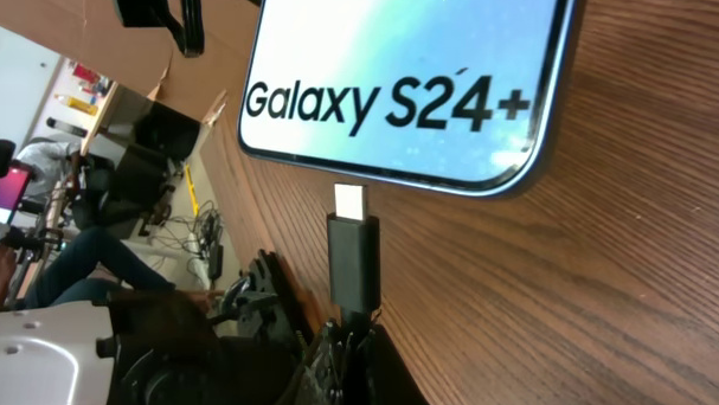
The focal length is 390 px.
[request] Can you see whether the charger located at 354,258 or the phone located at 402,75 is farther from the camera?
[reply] charger
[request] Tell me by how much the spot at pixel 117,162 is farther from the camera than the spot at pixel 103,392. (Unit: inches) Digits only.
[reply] 119.6
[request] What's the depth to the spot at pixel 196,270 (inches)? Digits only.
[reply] 94.5
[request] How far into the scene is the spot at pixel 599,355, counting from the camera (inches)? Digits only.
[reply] 7.7
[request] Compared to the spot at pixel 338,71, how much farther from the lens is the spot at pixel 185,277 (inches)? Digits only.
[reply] 95.0
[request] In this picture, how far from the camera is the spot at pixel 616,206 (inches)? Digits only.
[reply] 8.3
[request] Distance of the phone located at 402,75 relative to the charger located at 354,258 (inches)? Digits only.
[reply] 1.7
